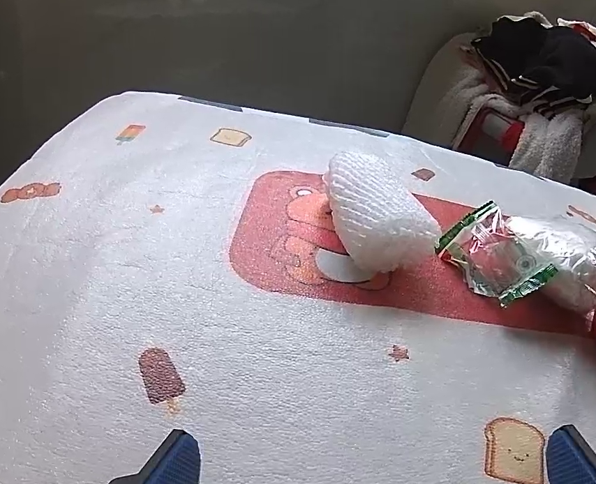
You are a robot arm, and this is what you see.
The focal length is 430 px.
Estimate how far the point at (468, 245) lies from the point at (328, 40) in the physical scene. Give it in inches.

Around 38.6 in.

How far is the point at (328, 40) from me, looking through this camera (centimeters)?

Around 111.7 cm.

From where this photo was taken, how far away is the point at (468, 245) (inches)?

Around 12.7 in.

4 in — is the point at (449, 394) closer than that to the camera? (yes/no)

No.

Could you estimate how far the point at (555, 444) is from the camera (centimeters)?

Around 9.0 cm.

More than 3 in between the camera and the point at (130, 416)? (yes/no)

Yes.

